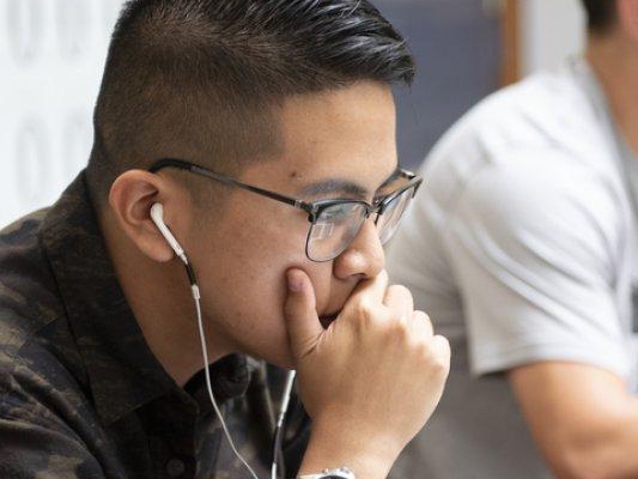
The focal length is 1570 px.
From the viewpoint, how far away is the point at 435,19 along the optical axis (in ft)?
13.1

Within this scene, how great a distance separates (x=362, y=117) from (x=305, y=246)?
0.33 ft

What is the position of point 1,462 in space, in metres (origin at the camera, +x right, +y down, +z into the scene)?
(-0.20, 0.14, 1.02)

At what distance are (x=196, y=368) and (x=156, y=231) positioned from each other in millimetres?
132

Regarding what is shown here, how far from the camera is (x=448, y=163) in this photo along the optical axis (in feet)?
6.41

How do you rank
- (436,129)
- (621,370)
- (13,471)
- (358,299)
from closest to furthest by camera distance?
(13,471), (358,299), (621,370), (436,129)

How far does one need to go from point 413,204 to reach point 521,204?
0.20 m

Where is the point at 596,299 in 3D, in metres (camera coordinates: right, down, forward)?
(0.33, 0.07, 1.83)

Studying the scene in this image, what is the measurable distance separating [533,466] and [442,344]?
0.82m

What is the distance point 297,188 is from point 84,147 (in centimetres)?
164

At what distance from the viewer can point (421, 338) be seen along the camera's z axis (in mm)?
1204

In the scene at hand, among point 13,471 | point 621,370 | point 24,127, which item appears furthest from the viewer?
point 24,127

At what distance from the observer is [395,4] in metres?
3.87

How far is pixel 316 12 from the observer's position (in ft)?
3.77

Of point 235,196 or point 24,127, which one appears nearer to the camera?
point 235,196

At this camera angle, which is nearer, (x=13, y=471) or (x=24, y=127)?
(x=13, y=471)

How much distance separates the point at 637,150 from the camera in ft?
6.86

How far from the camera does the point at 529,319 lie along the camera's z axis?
1.79 meters

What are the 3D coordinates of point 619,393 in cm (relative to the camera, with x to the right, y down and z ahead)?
(34, 17, 176)

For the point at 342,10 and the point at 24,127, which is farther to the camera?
the point at 24,127

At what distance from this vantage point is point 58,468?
1049mm

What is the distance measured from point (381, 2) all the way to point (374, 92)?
2.71 meters

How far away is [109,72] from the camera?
3.97 ft
